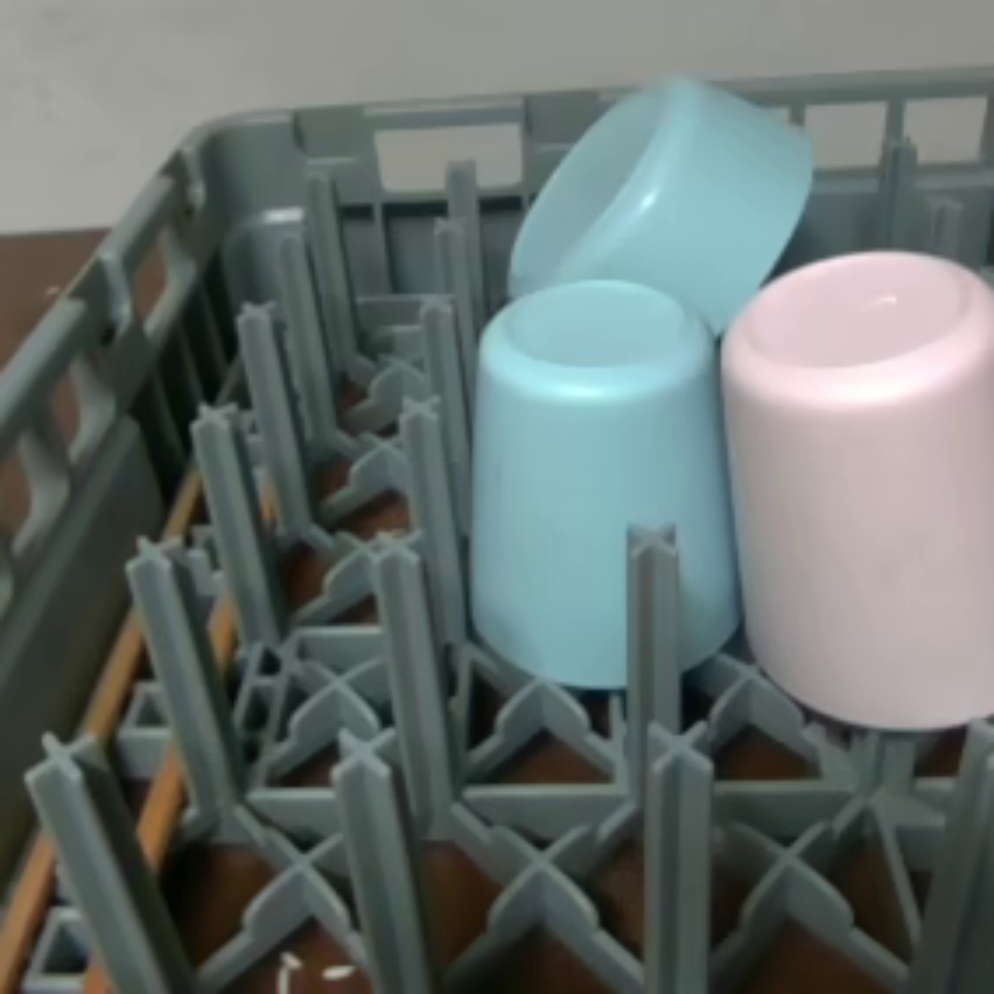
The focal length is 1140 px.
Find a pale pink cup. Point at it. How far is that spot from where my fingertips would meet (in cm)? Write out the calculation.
Where the fingertips would meet: pixel (490, 776), depth ≈ 9.5 cm
Pale pink cup: pixel (890, 484), depth ≈ 21.7 cm
Forward = object depth − fingertip depth = 21.7 − 9.5 = 12.2 cm
Right of the fingertips ≈ 7.6 cm
Down from the fingertips ≈ -1.1 cm
Distance = √(forward² + right² + down²) = √(12.2² + 7.6² + (-1.1)²) = 14.4 cm
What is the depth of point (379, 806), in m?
0.191
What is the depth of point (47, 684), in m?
0.278
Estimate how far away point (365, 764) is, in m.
0.187
